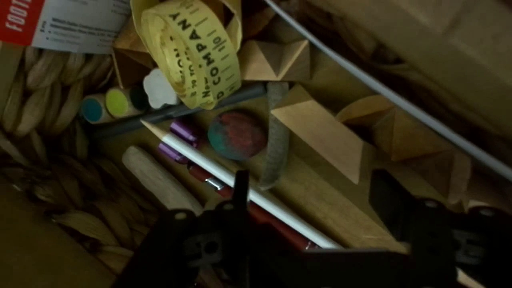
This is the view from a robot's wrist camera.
(1) What's the camera's distance to the coloured ball in mm? Reply in plain English.
Solution: The distance from the camera to the coloured ball is 178 mm.
(2) What's the camera's distance to the dark stick in mm? Reply in plain English.
Solution: The distance from the camera to the dark stick is 174 mm.
(3) What's the camera's distance to the printed card in mm? Reply in plain English.
Solution: The distance from the camera to the printed card is 140 mm.
(4) What's the camera's distance to the white pencil in mm? Reply in plain English.
Solution: The distance from the camera to the white pencil is 189 mm.
(5) the coloured ball how wide
I need it in mm. Reply in plain English.
Solution: The physical width of the coloured ball comes out to 36 mm.
